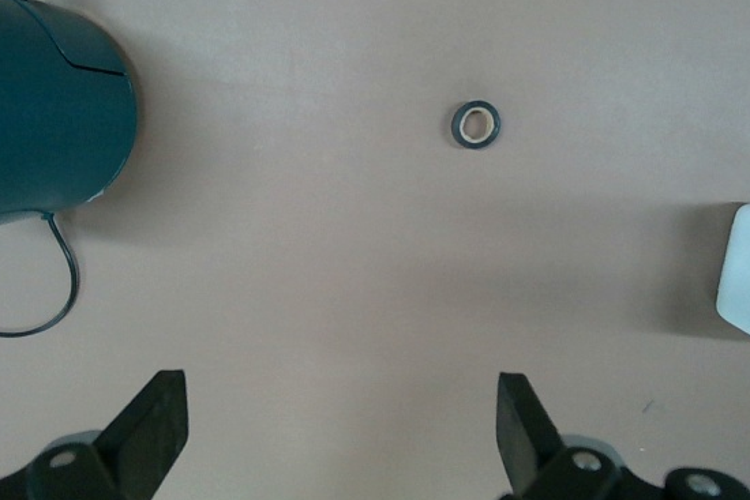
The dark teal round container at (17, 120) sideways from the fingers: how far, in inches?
left: 10.4 inches
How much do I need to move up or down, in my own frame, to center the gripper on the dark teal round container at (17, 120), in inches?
up: 4.2 inches
